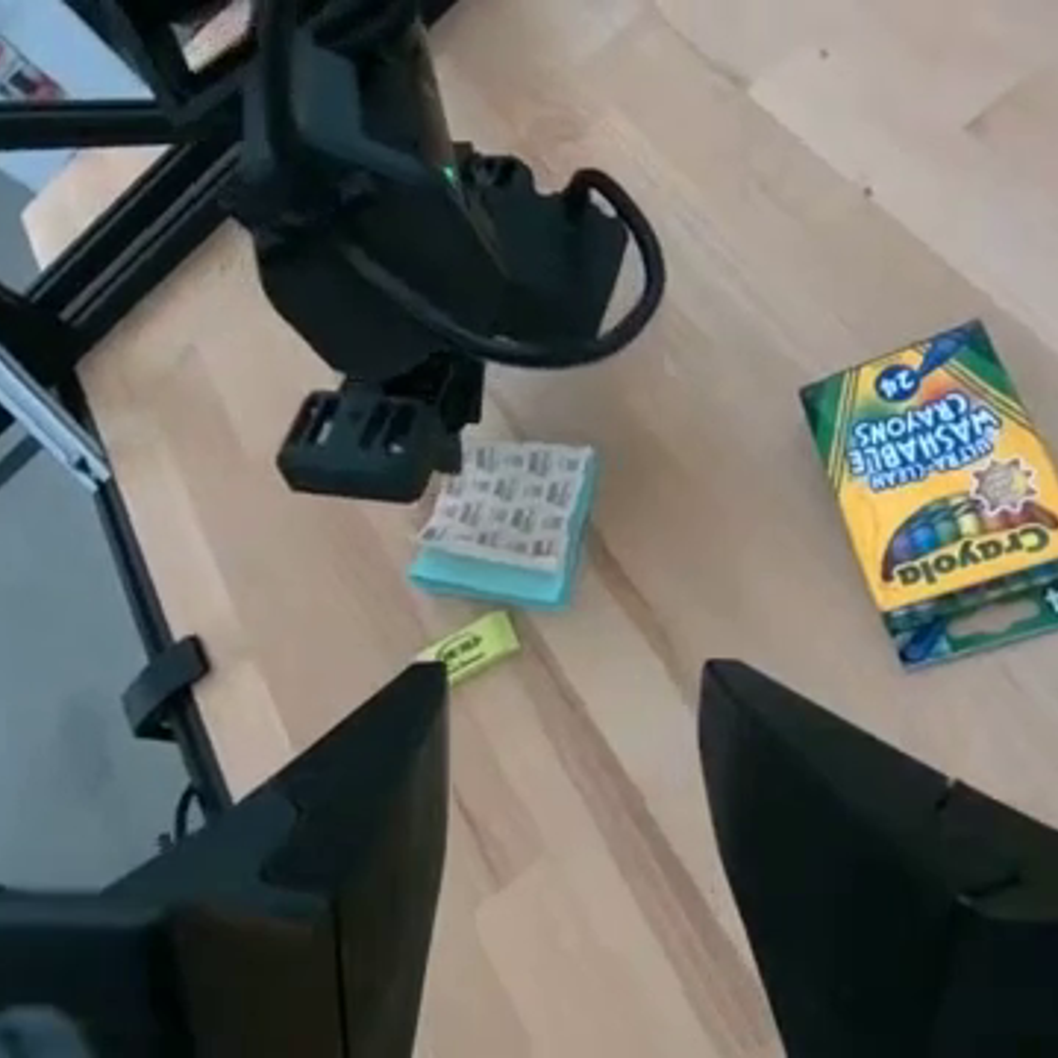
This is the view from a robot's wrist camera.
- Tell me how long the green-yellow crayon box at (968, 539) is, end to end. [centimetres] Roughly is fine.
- Approximately 11 centimetres.
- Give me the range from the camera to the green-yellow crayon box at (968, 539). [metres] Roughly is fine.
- Approximately 0.34 metres.
